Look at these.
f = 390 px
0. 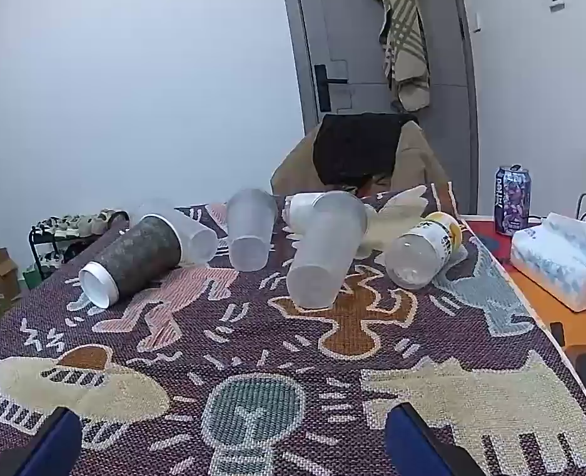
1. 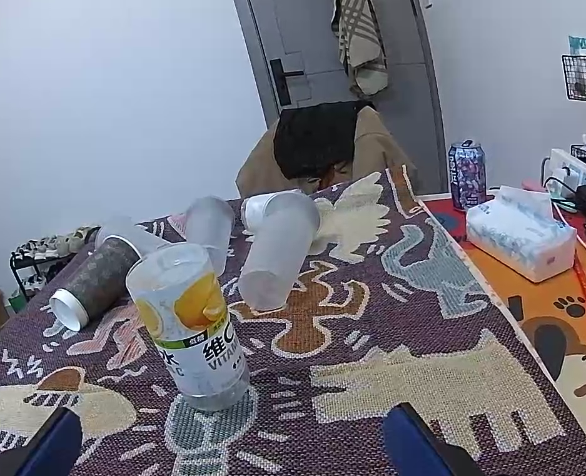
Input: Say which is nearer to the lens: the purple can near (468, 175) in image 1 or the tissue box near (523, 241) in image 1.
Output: the tissue box
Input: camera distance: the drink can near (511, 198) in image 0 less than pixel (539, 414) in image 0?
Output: no
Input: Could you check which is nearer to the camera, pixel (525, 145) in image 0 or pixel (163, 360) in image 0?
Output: pixel (163, 360) in image 0
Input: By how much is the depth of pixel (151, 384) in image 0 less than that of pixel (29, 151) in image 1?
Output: 1518 mm
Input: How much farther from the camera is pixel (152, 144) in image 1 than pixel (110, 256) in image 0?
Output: 1439 mm
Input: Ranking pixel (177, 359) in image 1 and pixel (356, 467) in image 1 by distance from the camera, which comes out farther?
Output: pixel (177, 359) in image 1
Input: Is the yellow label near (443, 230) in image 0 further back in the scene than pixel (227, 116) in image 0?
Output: no
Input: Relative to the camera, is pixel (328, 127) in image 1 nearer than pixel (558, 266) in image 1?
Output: no
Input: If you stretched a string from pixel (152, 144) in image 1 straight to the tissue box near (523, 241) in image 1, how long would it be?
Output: approx. 1860 mm
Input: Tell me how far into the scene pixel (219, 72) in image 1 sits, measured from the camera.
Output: approx. 1779 mm
